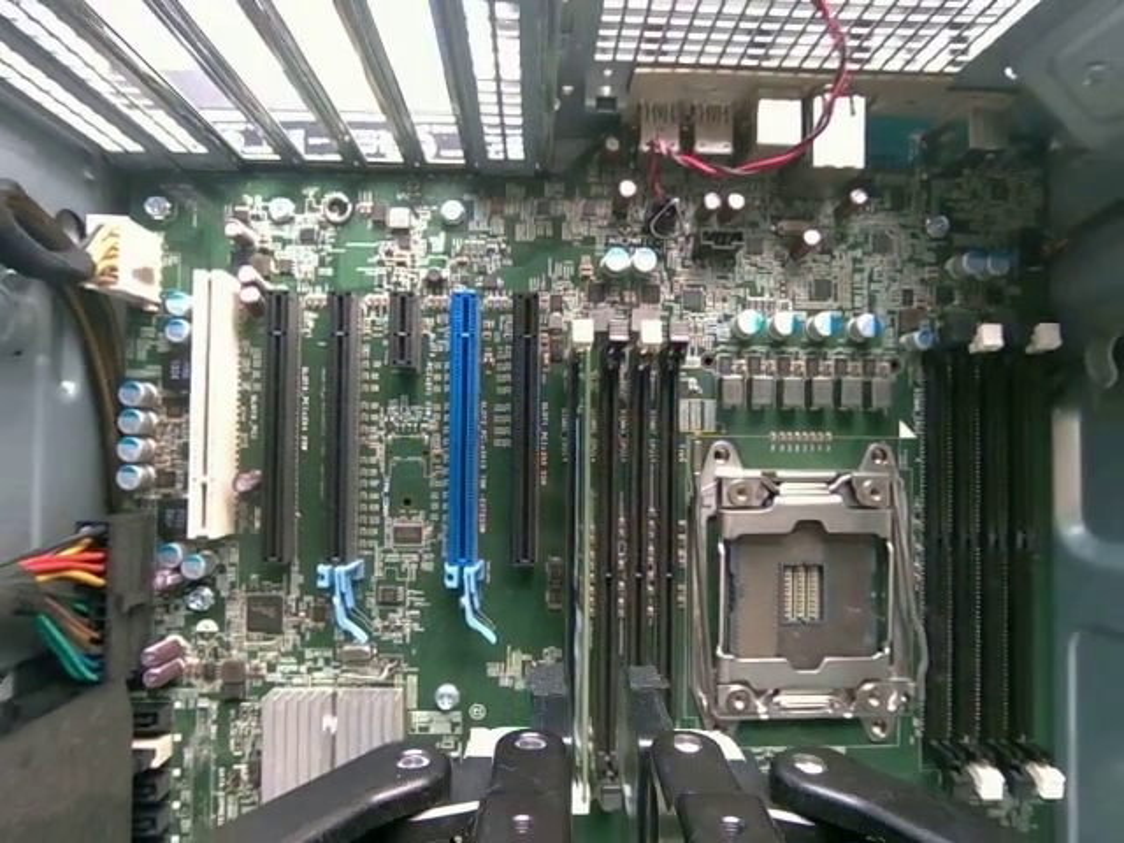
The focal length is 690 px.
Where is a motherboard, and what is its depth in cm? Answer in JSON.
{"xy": [478, 434], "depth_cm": 23.4}
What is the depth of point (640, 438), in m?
0.24
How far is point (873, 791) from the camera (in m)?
0.09
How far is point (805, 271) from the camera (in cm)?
24.2
